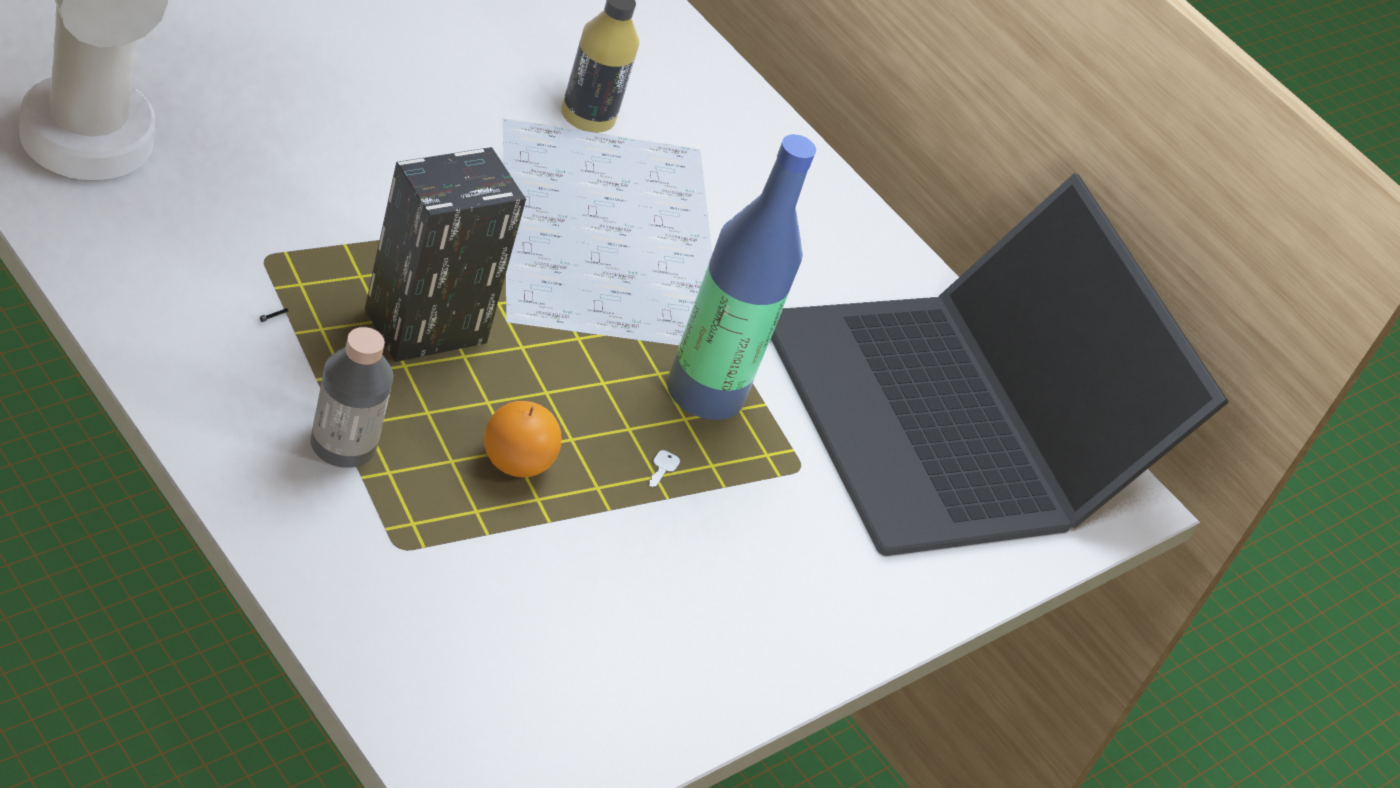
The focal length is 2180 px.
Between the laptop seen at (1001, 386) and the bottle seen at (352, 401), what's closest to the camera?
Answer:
the bottle
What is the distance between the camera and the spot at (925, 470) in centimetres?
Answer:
about 202 centimeters
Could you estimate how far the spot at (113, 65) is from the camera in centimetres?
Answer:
about 195 centimeters
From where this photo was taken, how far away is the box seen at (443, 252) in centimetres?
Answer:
about 187 centimeters
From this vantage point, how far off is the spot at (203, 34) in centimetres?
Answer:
about 220 centimeters
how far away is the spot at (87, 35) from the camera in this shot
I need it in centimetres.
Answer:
about 190 centimeters
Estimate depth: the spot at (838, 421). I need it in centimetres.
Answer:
about 204 centimeters
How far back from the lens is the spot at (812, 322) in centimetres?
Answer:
about 212 centimeters
